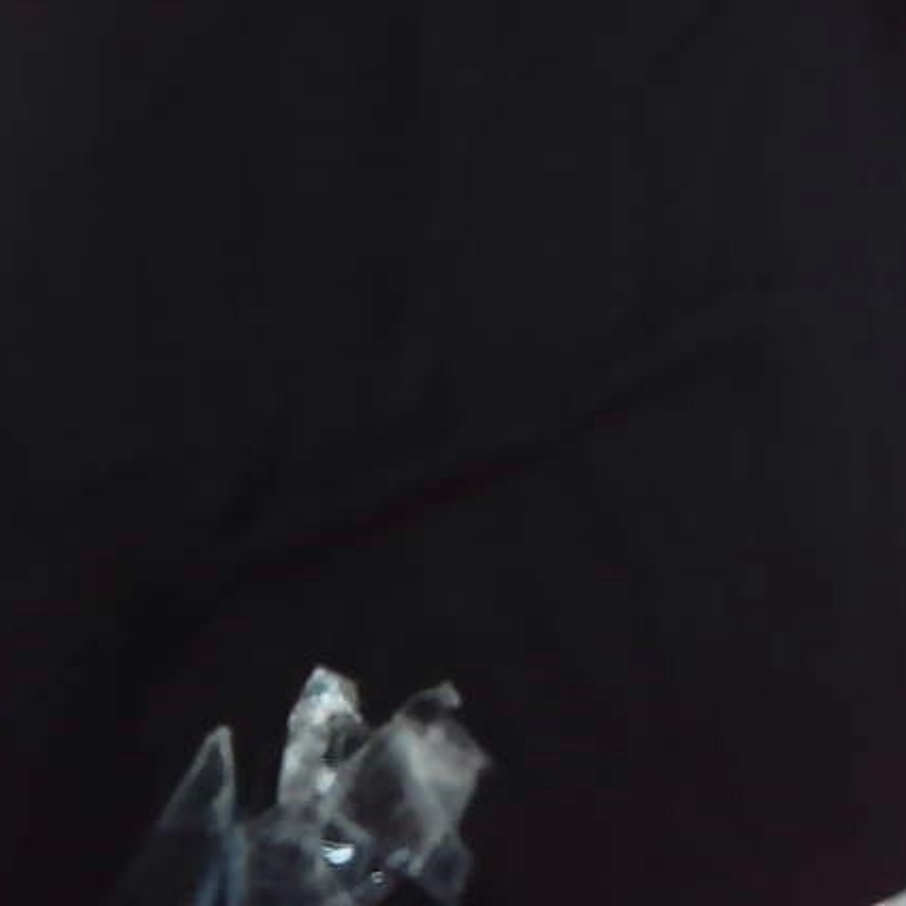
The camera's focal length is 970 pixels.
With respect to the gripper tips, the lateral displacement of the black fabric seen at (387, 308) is 1.9 centimetres right.
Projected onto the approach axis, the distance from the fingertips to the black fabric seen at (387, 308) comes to 13.9 centimetres.
